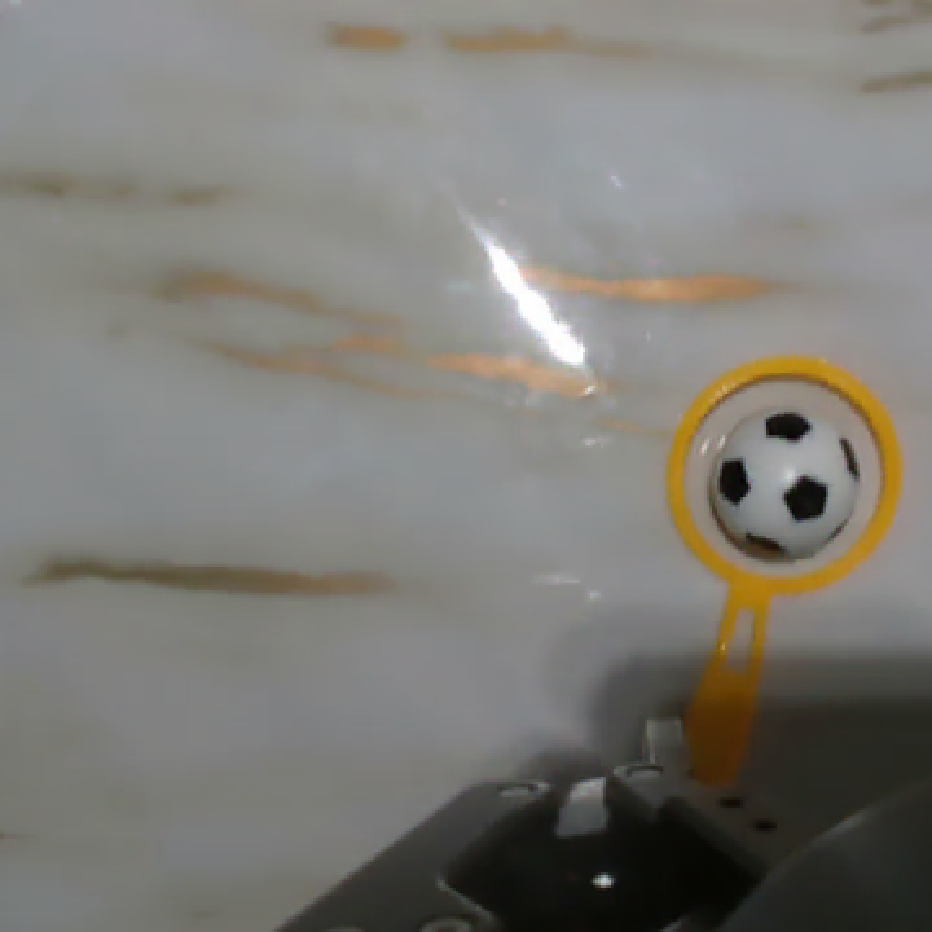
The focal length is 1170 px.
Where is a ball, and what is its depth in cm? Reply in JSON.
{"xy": [788, 467], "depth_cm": 26.6}
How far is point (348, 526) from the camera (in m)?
0.296
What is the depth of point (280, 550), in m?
0.296
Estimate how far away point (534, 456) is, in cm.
29.8
